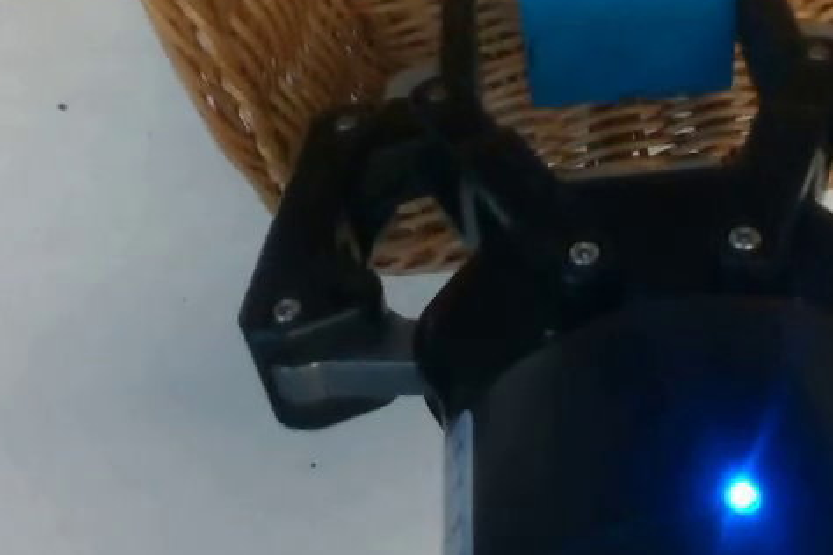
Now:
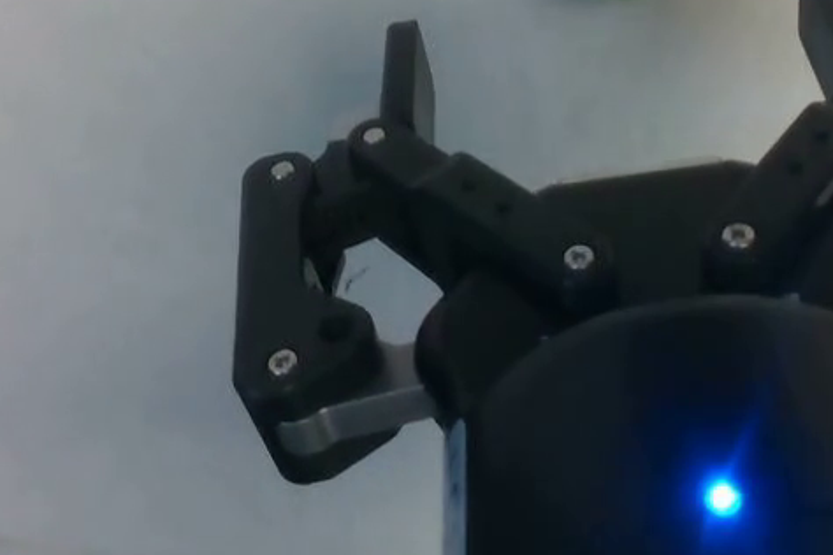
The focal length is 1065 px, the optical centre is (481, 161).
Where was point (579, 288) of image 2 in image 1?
moved
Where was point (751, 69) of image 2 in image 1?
out of view
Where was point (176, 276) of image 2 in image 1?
out of view
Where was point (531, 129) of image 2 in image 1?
out of view
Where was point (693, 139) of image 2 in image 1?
out of view
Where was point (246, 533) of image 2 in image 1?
out of view
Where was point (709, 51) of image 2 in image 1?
out of view
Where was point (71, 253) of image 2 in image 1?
out of view
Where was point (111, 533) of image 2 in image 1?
out of view
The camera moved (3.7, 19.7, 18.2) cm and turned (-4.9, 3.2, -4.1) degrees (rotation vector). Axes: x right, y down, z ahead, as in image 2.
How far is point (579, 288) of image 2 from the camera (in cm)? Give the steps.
Same point in image 1: it moved, so can't triangulate
Estimated depth ≈ 13.6 cm
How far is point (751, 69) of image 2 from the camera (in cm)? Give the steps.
Same point in image 1: out of view, so can't triangulate
Estimated depth ≈ 33.2 cm
